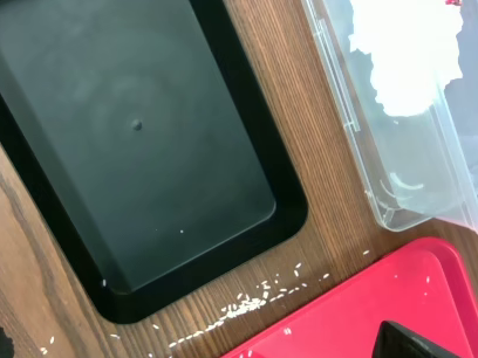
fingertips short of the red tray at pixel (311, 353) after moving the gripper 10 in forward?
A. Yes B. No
B.
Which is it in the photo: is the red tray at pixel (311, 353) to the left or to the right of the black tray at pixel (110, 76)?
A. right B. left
A.
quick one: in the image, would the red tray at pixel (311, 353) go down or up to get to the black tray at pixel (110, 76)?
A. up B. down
A.
